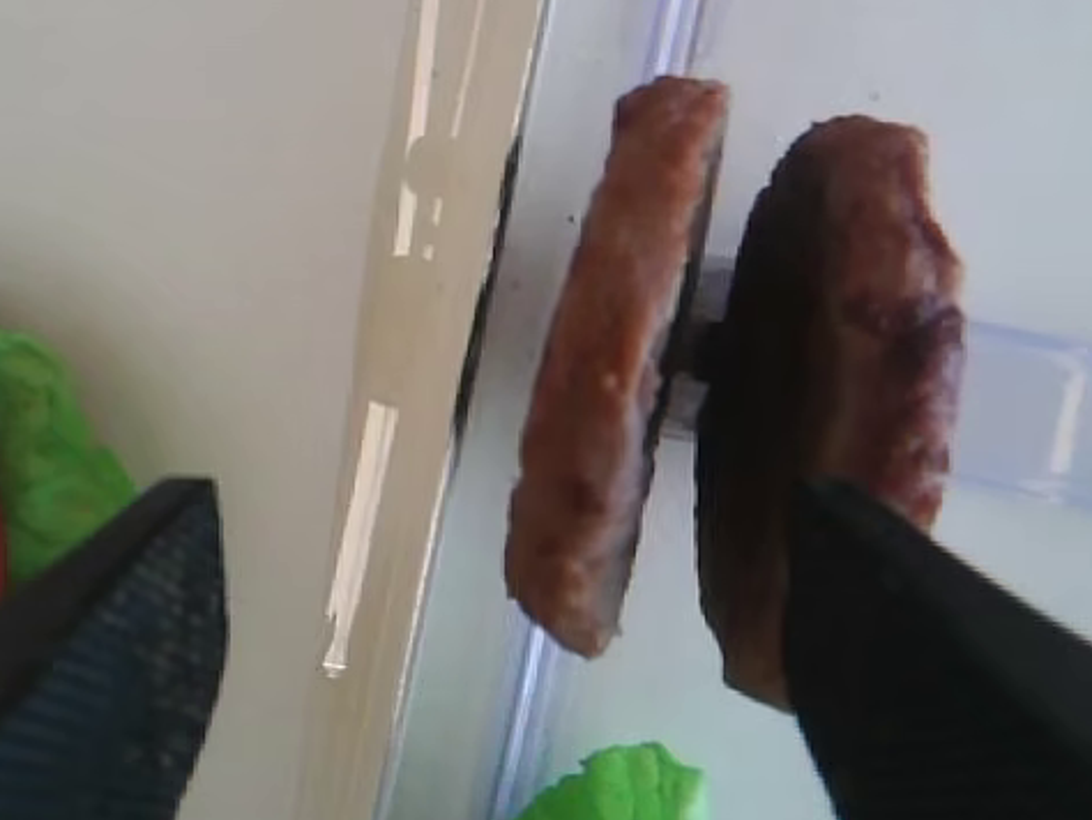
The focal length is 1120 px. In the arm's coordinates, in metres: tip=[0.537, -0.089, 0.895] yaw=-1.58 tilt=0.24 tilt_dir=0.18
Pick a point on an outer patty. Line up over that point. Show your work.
Outer patty: pixel (584, 443)
Going straight down, the gripper lands at: (509, 494)
Gap right in the picture ≈ 0.009 m
Gap up in the picture ≈ 0.008 m
Picture right, in the arm's axes = (cos(yaw), sin(yaw)) = (cos(-1.58), sin(-1.58)) = (-0.009, -1.000)
Picture up, in the arm's axes = (-sin(yaw), cos(yaw)) = (1.000, -0.009)
Move = gap right * picture right + gap up * picture up = 0.009 * (-0.009, -1.000) + 0.008 * (1.000, -0.009) = (0.008, -0.009) m
Goal = tip + move = (0.537, -0.089) + (0.008, -0.009) = (0.545, -0.098) m
Distance to move = sqrt(0.008^2 + (-0.009)^2) = 0.012 m
Lined up already (within 0.02 m)? 0.012 < 0.02, so yes
